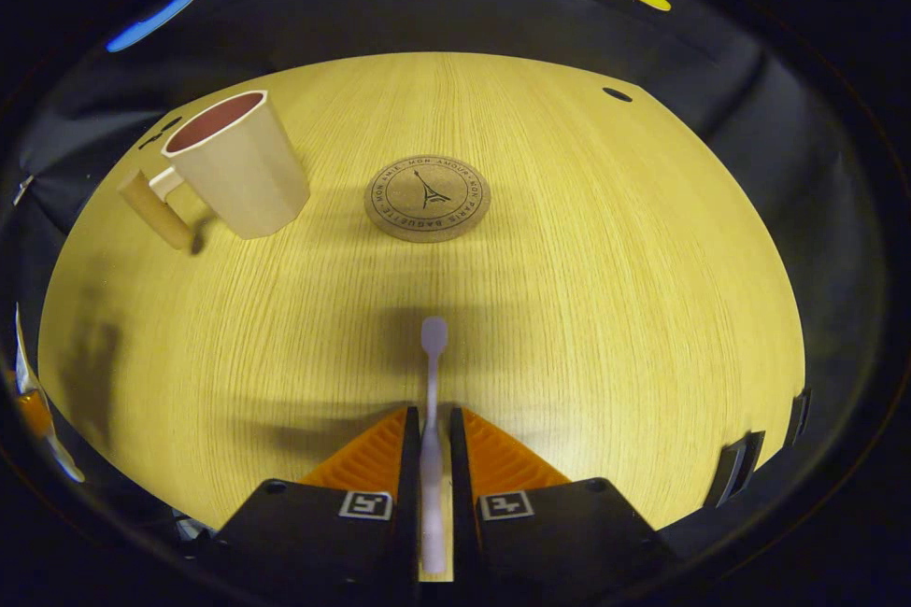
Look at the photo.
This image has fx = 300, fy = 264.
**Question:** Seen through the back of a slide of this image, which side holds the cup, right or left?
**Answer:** right

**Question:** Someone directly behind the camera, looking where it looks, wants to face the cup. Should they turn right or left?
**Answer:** left

